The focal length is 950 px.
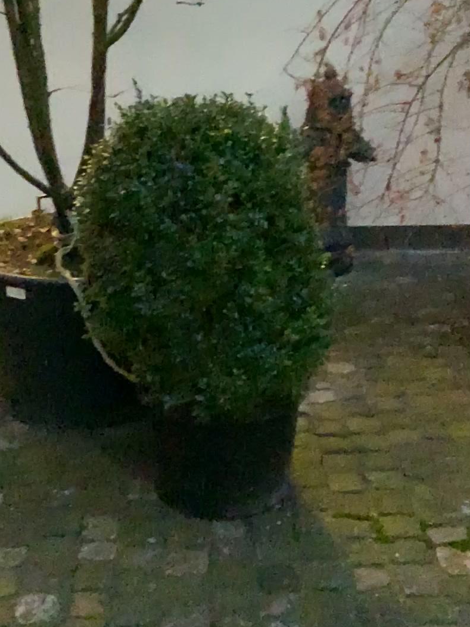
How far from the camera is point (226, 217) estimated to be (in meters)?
2.02

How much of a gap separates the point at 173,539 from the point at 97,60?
1.22 meters

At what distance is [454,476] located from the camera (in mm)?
2567

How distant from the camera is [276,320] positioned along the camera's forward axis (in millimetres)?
2148

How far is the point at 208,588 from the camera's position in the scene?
2.10m

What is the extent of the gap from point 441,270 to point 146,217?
2.10 m

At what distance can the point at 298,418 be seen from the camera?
289cm

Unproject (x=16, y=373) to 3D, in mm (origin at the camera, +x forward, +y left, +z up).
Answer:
(2755, 638, -176)

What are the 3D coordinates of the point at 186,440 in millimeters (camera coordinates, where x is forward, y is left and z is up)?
(2296, 117, -306)

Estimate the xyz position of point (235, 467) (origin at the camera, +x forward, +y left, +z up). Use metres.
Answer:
(2.32, 0.00, -0.37)

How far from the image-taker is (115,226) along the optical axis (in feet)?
6.88

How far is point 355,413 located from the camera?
9.62 feet

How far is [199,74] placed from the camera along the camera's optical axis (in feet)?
14.0

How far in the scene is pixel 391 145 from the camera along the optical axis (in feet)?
9.37
